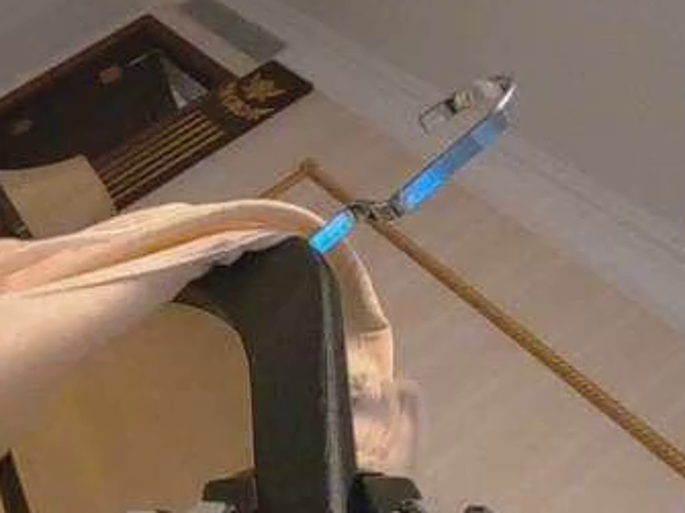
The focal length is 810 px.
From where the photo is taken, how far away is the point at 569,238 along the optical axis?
2520mm

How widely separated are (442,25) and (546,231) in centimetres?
78.2

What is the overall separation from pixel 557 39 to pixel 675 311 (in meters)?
0.822

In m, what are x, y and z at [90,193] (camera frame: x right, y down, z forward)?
(-0.850, -0.213, 2.668)

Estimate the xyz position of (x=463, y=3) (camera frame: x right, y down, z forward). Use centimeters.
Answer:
(36.8, -78.5, 261.0)

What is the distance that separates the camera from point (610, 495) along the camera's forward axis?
1962 millimetres

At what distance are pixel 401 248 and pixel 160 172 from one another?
1.036 m

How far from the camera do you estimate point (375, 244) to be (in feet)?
8.700

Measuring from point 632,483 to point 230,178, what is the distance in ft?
5.685

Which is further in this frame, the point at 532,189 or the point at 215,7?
the point at 215,7

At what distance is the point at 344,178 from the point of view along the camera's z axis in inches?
114.05

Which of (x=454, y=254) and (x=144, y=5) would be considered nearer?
(x=454, y=254)

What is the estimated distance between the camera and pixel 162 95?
12.973 ft

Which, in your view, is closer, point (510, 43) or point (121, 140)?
point (510, 43)

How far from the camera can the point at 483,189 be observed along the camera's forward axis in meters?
2.730

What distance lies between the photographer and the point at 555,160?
2674mm

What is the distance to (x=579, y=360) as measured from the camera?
223.7 centimetres
